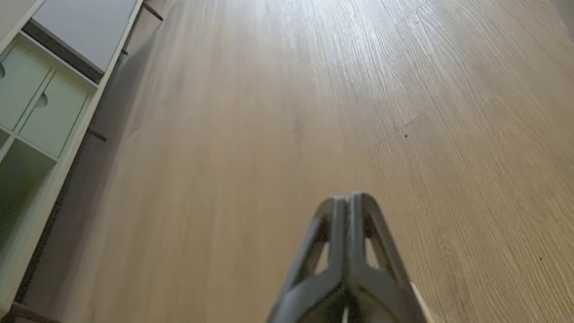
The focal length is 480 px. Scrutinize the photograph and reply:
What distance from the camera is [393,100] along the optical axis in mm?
871

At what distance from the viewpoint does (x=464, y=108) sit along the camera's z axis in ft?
2.40

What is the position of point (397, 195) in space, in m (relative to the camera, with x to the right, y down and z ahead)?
(0.171, 0.053, 0.737)

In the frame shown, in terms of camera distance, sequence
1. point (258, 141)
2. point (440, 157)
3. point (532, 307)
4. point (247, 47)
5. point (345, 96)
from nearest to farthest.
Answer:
1. point (532, 307)
2. point (440, 157)
3. point (345, 96)
4. point (258, 141)
5. point (247, 47)

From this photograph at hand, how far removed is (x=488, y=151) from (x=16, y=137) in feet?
4.58

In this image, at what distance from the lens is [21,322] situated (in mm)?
1622

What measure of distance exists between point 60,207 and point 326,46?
1.37 meters

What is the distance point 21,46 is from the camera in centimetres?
173.6

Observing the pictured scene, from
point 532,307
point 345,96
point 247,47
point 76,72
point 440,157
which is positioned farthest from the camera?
point 76,72

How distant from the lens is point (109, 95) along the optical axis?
2.57 meters

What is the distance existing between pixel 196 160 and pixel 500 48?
87.0 cm

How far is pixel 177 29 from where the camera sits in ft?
7.71

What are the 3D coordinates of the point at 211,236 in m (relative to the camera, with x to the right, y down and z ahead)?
(-0.158, 0.161, 1.079)

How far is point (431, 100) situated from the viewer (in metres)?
0.80

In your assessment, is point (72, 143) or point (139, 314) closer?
point (139, 314)

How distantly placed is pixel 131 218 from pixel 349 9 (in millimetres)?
853

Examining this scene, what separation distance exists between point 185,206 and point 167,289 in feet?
0.74

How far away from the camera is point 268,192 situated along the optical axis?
1007mm

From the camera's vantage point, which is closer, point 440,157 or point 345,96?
point 440,157

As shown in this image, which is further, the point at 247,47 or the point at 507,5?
the point at 247,47

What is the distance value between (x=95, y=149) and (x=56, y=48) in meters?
0.47

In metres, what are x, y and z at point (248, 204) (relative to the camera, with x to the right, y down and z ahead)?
(-0.077, 0.090, 1.043)

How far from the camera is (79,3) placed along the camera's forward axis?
83.43 inches
